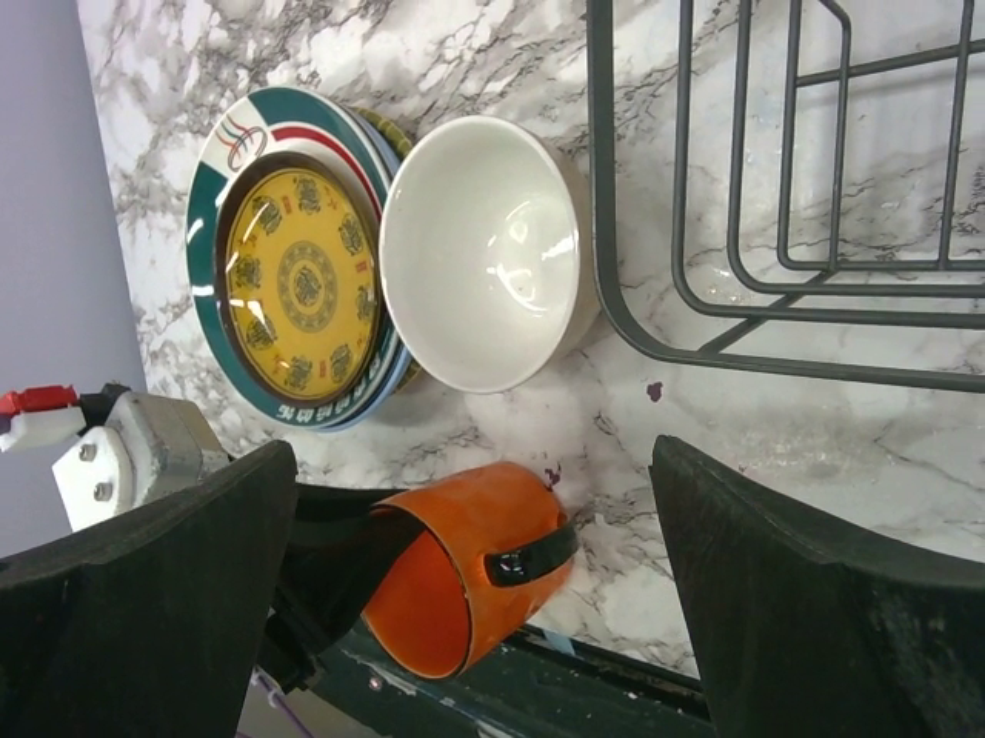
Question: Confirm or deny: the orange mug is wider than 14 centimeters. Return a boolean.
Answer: false

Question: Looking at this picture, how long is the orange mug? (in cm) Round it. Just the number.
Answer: 11

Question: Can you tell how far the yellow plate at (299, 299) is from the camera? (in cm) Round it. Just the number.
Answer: 37

